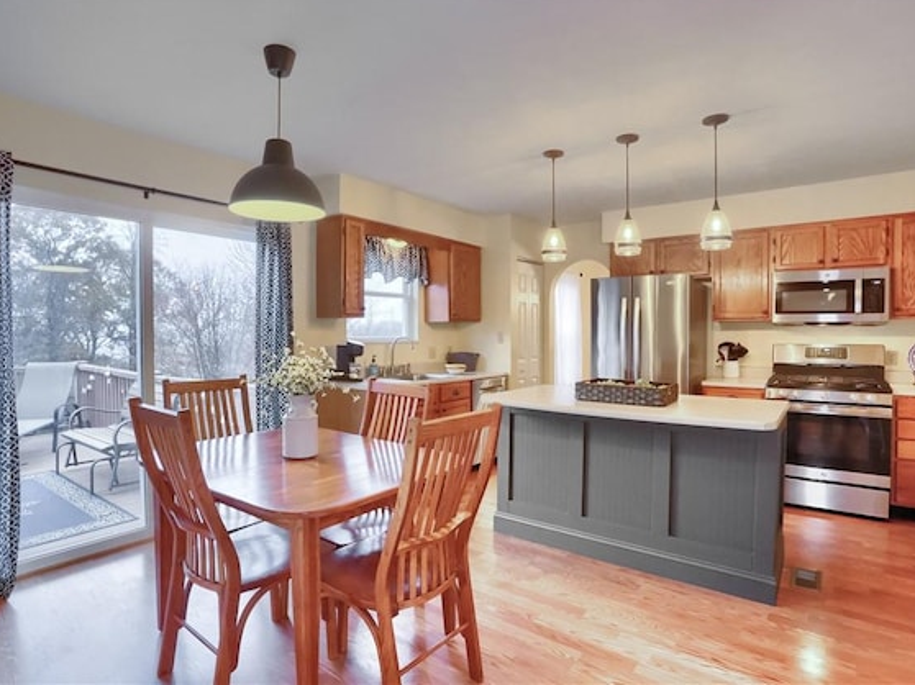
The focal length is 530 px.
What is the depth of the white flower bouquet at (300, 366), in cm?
223.6
